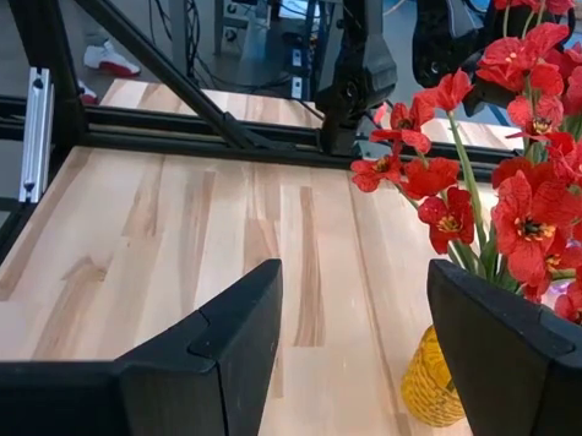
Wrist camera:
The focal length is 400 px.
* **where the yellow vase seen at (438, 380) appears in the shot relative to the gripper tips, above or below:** below
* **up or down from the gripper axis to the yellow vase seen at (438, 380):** down
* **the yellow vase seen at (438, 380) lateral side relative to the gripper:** right
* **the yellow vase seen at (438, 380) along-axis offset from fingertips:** 15.6 centimetres
